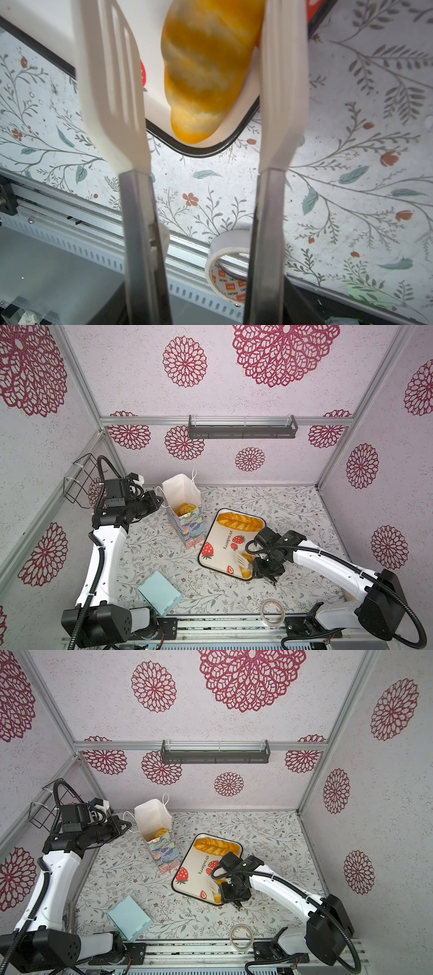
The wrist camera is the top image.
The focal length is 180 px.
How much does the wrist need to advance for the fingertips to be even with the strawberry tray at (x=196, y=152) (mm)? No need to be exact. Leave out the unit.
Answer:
85
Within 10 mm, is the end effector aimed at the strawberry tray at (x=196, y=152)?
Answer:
No
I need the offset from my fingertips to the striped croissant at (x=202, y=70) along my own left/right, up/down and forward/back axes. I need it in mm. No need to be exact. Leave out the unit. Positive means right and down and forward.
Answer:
(-1, -82, +59)
